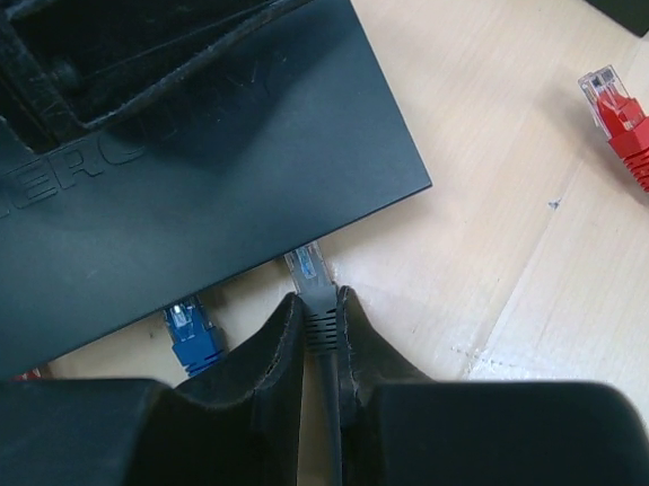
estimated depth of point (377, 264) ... 6.0 inches
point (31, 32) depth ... 2.9 inches
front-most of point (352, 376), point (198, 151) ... point (352, 376)
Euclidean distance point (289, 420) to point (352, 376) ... 0.9 inches
